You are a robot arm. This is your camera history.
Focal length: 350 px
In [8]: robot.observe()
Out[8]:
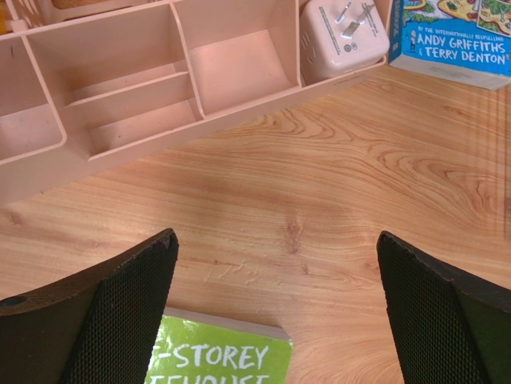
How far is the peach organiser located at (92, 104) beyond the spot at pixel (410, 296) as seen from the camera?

4.6 inches

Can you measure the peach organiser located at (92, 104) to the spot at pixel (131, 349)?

6.6 inches

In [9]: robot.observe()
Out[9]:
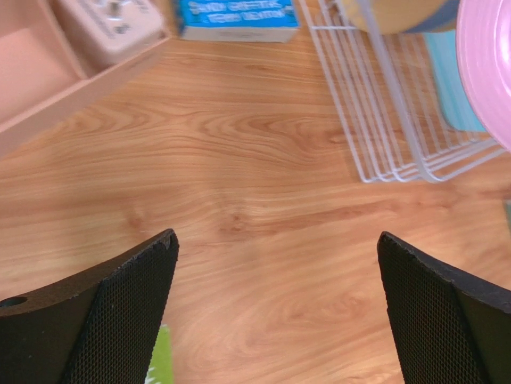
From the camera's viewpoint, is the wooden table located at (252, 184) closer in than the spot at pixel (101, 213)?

no

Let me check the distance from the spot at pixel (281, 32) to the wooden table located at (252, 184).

6.9 inches

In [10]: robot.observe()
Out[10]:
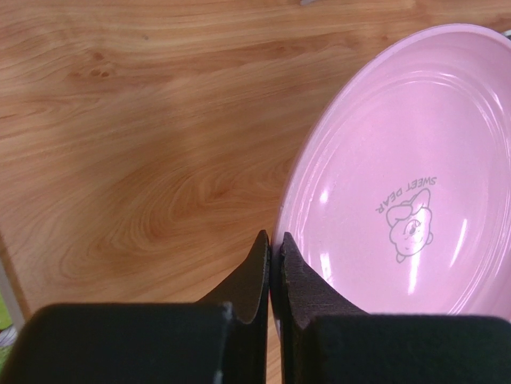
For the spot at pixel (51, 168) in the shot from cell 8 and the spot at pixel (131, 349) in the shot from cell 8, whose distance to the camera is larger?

the spot at pixel (51, 168) in the shot from cell 8

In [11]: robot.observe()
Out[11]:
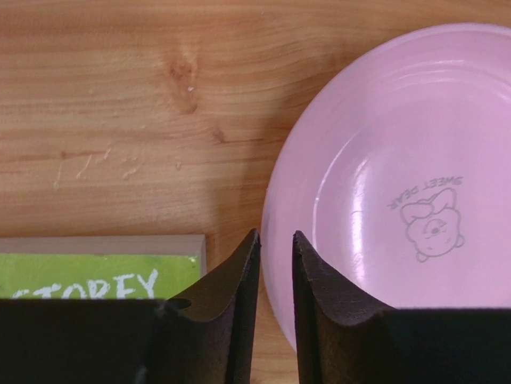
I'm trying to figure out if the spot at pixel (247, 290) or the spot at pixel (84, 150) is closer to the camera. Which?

the spot at pixel (247, 290)

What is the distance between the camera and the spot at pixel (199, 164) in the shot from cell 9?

13.2 inches

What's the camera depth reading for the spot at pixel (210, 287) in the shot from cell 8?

11.0 inches

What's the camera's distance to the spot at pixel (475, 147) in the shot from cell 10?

7.0 inches

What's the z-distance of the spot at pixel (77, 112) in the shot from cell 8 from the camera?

8.8 inches

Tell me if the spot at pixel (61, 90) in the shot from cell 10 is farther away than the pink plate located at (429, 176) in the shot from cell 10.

yes

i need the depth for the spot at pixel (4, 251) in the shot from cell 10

7.8 inches

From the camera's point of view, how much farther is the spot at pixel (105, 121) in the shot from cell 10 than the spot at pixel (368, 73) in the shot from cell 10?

3.6 inches

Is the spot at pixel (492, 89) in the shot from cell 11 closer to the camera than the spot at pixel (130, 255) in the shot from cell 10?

yes

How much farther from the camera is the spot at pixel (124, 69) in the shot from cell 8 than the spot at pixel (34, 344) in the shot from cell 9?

7.7 inches

